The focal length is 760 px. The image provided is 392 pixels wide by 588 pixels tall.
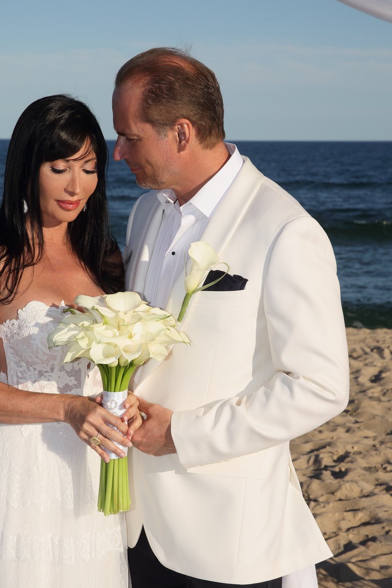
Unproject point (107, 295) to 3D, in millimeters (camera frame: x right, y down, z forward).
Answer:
(-237, 3, 2034)

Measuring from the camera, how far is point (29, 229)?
2.44 meters

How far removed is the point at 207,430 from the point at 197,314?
1.05 feet

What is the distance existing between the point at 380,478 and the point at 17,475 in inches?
152

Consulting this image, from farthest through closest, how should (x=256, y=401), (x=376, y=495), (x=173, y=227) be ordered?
(x=376, y=495) → (x=173, y=227) → (x=256, y=401)

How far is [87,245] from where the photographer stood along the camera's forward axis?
260cm

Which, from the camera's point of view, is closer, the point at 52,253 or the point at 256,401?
the point at 256,401

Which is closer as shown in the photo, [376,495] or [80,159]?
[80,159]

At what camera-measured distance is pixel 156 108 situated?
2178 mm

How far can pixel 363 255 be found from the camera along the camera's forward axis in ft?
60.6

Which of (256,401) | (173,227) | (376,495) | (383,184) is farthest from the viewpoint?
(383,184)

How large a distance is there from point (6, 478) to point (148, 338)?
0.66 m

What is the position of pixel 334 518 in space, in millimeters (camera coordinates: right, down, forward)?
(882, 1435, 4886)

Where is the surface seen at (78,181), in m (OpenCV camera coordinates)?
(-0.37, -0.35, 2.38)

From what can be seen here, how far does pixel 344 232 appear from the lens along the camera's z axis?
21627mm

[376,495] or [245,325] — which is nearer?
[245,325]

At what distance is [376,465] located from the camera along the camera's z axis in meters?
5.67

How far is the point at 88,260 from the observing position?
258 cm

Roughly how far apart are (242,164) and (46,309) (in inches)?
28.8

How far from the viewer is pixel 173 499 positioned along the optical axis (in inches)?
84.6

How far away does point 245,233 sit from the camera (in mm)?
2117

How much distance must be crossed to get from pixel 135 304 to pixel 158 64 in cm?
74

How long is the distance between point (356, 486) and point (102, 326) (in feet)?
12.8
